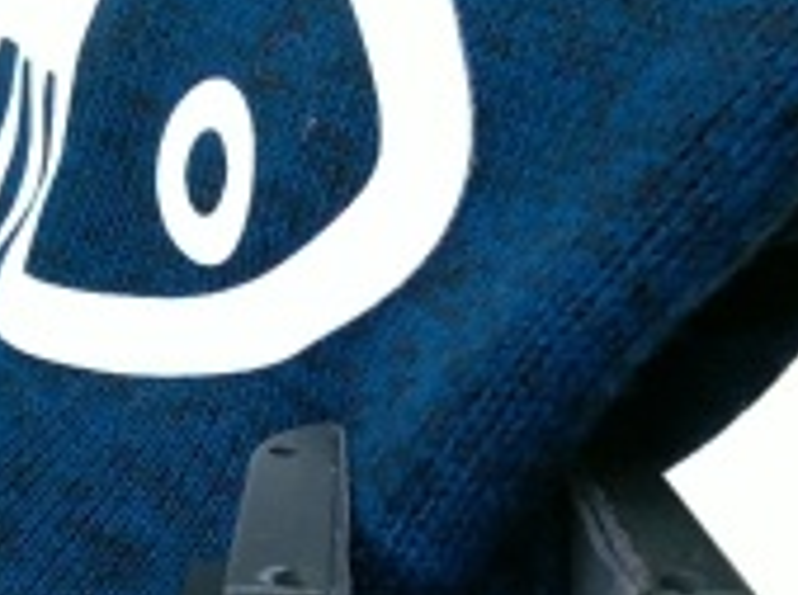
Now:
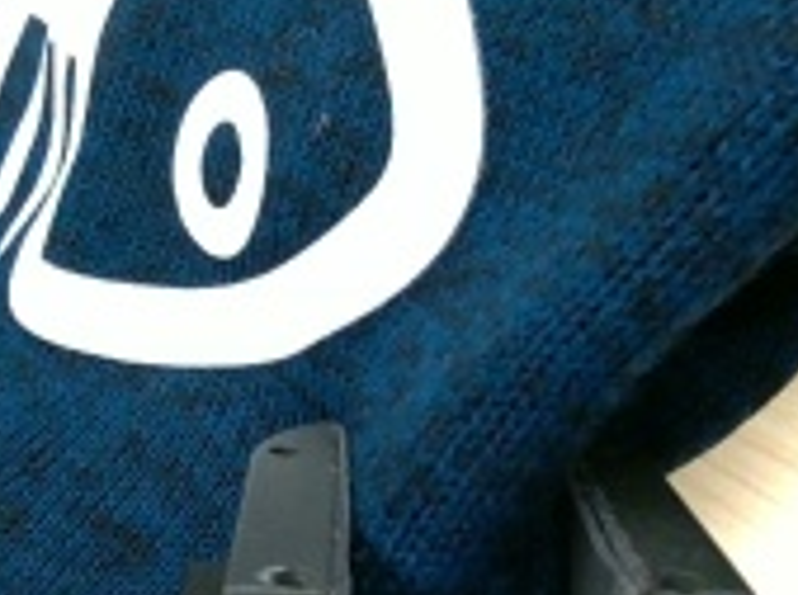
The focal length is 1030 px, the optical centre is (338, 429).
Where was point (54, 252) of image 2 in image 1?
moved
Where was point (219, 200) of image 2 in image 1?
moved
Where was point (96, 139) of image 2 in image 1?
moved
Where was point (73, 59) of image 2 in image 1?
moved
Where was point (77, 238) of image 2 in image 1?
moved
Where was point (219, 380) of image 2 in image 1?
moved
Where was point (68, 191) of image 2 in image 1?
moved
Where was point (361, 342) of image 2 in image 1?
moved
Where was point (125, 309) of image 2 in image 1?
moved
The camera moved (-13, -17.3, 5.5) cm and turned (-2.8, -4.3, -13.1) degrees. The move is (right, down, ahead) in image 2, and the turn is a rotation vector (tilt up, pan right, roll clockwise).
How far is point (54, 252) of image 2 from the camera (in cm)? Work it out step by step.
In image 1: it moved, so can't triangulate
Depth ~ 15.9 cm
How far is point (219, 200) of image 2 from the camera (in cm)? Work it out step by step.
In image 1: it moved, so can't triangulate
Depth ~ 12.8 cm
